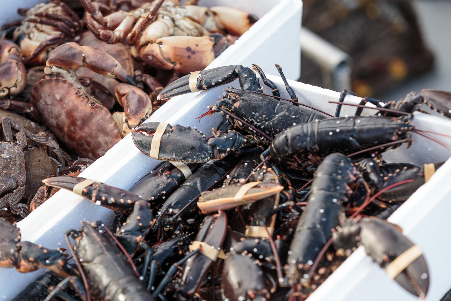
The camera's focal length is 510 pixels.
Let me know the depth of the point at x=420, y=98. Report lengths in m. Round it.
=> 0.55 meters
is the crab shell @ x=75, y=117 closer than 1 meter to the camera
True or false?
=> true
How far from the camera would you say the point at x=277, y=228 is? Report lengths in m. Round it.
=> 0.55 meters
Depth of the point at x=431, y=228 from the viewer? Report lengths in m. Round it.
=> 0.50 meters
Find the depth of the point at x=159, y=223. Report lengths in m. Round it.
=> 0.59 meters
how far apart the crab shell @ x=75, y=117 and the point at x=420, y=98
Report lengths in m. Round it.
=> 0.46 meters
